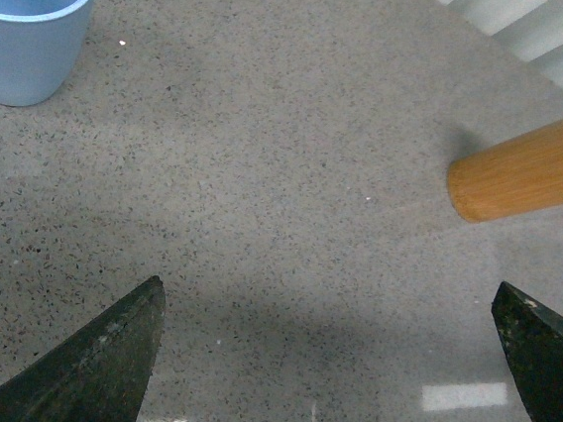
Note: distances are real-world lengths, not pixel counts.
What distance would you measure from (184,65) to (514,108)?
50.8 cm

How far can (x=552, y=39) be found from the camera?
1.979ft

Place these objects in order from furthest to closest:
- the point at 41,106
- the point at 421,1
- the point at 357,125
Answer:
the point at 421,1, the point at 357,125, the point at 41,106

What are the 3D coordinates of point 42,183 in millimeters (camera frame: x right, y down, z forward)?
(-144, -16, 240)

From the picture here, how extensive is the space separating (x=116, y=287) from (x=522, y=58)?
704 mm

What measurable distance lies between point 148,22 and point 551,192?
1.260 feet

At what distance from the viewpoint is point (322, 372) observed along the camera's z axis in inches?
11.89

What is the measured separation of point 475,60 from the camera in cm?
56.0

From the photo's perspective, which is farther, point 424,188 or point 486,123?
point 486,123

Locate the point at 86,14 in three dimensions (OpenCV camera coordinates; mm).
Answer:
(-91, -92, 188)

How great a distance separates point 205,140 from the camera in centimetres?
30.3

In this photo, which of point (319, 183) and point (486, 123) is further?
point (486, 123)

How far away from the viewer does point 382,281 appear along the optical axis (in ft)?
1.175

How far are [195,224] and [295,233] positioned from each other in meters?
0.084

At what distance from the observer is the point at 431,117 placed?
1.524ft

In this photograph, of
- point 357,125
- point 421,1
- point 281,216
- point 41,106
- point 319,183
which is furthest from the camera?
point 421,1

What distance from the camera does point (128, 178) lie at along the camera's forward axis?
10.50 inches

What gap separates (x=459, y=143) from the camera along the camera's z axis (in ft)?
1.579

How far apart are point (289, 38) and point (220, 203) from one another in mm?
185

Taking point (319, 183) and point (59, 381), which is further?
point (319, 183)

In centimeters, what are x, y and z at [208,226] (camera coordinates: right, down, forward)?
(-5.2, 1.1, 28.7)

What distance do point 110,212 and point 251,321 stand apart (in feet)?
0.399

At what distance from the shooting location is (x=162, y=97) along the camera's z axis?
0.294 m
